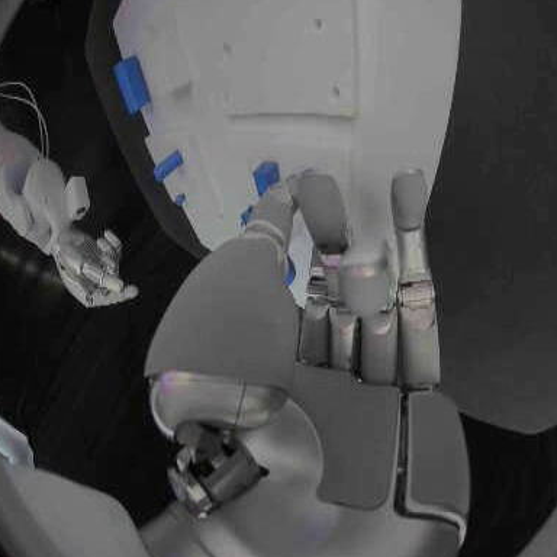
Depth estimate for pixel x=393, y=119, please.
7.9 centimeters

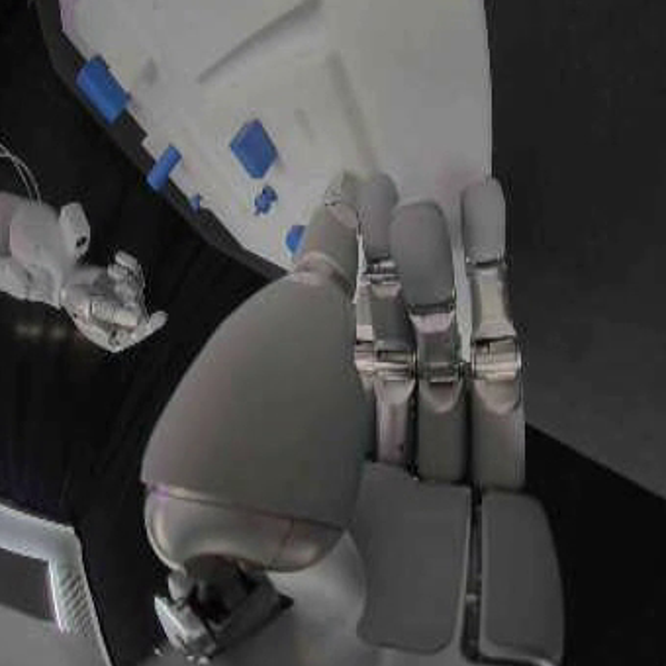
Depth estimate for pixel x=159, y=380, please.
121.2 centimeters

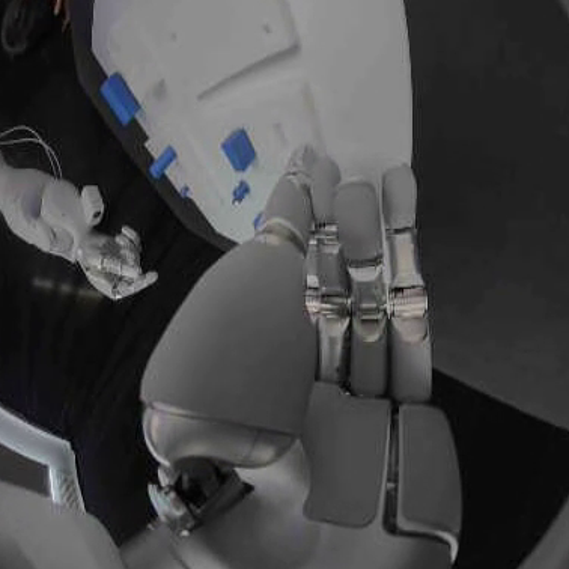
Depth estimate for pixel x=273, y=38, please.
6.7 centimeters

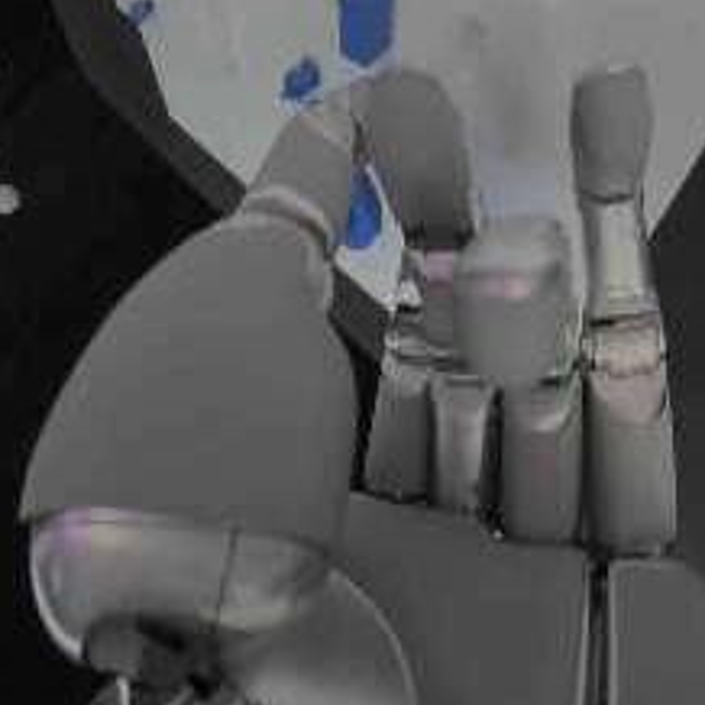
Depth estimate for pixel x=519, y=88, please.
12.2 centimeters

